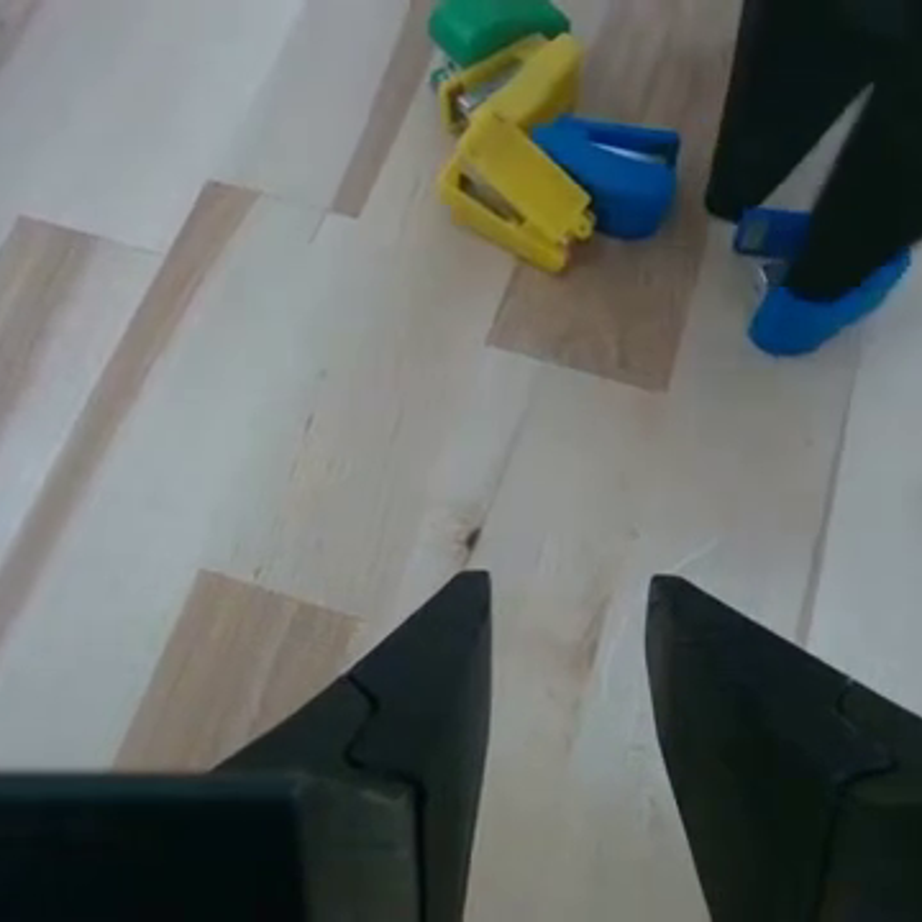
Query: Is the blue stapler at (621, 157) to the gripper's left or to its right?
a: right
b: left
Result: a
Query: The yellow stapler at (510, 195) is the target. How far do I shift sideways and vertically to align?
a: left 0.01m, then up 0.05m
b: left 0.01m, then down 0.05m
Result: a
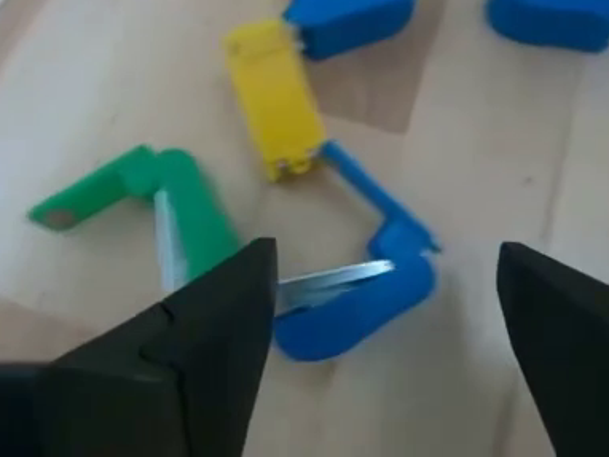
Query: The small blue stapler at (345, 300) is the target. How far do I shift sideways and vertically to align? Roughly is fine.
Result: left 0.01m, then down 0.01m
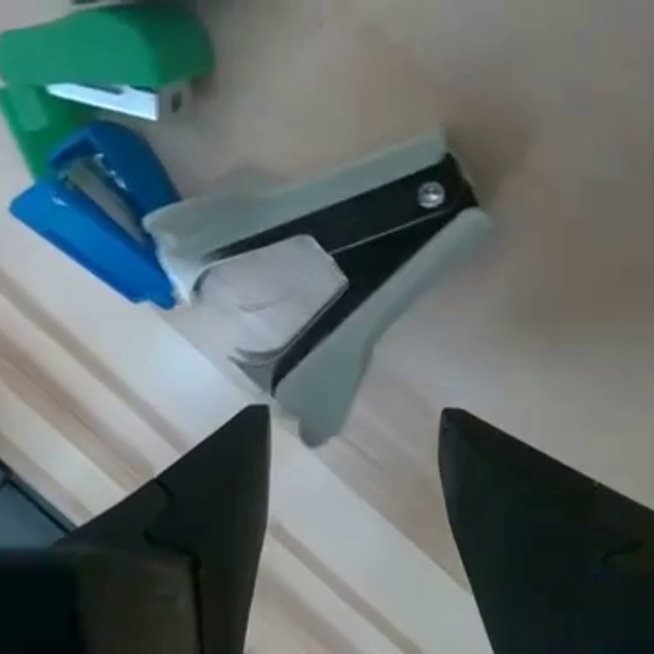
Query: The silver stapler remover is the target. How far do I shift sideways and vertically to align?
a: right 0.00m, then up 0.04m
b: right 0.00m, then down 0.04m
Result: a
